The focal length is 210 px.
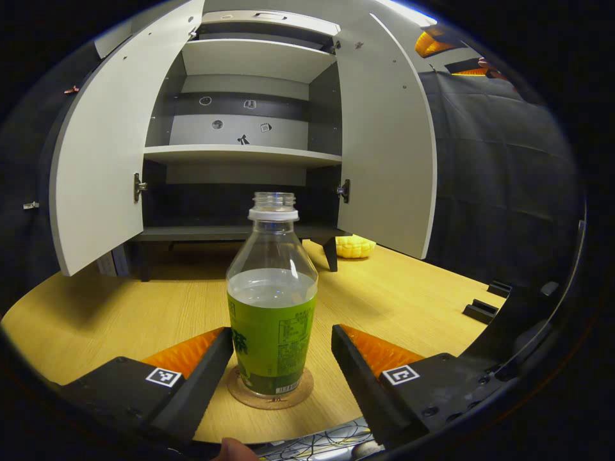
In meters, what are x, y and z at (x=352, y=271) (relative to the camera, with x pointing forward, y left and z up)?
(0.559, -0.128, -0.131)

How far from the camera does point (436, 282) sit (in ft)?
1.660

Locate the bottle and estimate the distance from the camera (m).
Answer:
(272,301), 0.114 m

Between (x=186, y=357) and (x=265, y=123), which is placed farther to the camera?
(x=265, y=123)

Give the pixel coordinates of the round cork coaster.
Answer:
(270, 403)

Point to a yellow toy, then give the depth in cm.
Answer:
[353, 246], 62.2 cm

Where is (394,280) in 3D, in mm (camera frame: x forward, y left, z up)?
(515, -243, -154)

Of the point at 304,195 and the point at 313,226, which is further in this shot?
the point at 304,195

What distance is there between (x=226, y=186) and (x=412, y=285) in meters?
0.660

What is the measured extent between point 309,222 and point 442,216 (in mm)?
1049

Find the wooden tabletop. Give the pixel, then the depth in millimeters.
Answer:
(127, 314), 238 millimeters

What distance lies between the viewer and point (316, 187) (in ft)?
2.088

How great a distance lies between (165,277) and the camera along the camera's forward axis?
415mm

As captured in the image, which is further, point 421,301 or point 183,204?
point 183,204

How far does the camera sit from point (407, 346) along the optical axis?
259mm

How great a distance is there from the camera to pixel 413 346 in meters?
0.256

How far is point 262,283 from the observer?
0.388 feet

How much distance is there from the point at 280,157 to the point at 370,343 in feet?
1.532

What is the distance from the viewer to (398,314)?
0.359m

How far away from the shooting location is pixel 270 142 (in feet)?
2.189

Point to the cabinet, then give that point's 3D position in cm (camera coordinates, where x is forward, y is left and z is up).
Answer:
(249, 122), at (61.7, 19.3, 44.1)

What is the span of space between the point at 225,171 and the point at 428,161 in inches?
22.94
